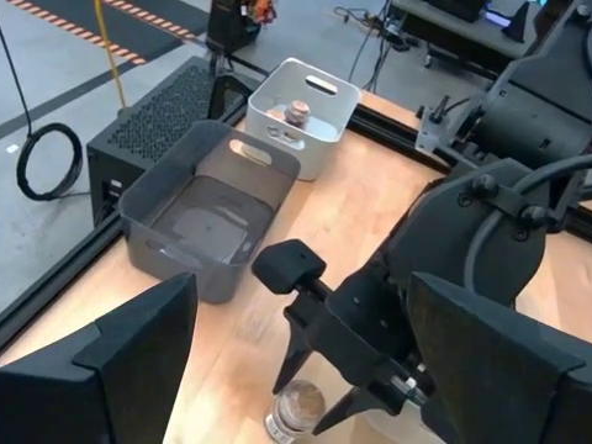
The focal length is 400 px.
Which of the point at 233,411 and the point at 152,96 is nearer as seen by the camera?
the point at 233,411

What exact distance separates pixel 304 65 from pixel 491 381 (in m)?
0.659

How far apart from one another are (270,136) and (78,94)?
5.906 ft

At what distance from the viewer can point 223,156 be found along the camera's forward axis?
51.6cm

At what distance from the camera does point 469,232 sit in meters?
0.188

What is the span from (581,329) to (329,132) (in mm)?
463

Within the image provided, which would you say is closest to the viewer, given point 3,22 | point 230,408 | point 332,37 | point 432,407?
point 432,407

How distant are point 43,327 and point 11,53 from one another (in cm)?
229.3

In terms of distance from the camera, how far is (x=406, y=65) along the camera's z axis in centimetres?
318.2

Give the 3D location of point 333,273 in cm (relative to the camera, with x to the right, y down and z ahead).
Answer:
(4.5, 6.3, 49.3)

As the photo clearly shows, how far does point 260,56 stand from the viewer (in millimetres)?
2679

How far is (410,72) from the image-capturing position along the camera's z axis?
3101mm

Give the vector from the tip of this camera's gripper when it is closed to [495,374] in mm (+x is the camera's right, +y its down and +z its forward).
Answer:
(35, 7, -35)

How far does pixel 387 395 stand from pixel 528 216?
0.497 ft

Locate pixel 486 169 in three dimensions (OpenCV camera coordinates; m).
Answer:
(0.086, -0.024, 0.188)

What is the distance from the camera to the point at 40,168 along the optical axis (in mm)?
1479

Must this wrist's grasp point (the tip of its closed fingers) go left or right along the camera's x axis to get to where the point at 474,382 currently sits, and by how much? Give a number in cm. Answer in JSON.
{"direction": "right", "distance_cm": 3.4}

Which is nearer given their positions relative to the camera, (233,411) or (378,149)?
(233,411)

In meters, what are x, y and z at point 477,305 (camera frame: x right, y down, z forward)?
(0.038, 0.017, 0.086)

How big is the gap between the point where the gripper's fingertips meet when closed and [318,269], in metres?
0.205

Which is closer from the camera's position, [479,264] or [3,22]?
[479,264]

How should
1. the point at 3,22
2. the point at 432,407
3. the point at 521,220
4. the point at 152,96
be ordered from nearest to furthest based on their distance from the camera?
the point at 521,220 → the point at 432,407 → the point at 152,96 → the point at 3,22

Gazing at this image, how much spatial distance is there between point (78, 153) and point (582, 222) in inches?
61.32

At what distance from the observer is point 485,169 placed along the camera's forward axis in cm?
18.9

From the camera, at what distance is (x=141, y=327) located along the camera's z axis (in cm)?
7.0

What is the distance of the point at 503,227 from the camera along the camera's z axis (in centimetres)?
18.4

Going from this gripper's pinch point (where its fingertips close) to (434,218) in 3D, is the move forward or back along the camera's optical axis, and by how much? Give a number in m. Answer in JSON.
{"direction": "forward", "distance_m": 0.081}
